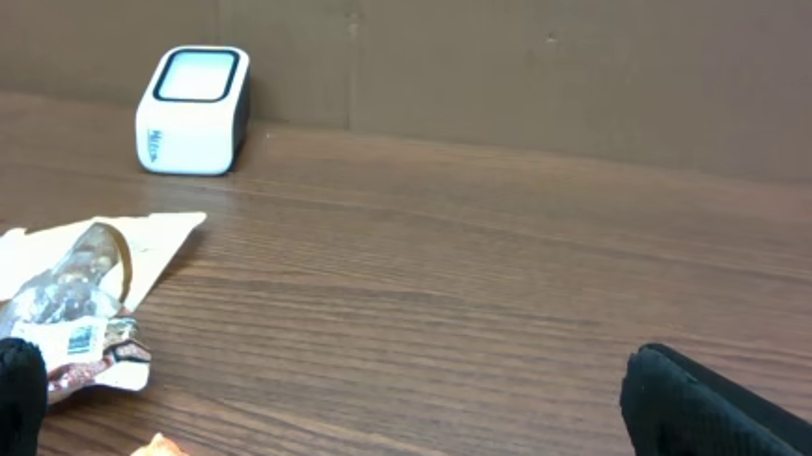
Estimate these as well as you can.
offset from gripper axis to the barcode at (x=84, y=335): 133 mm left / 148 mm down
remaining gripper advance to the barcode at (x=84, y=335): 173 mm
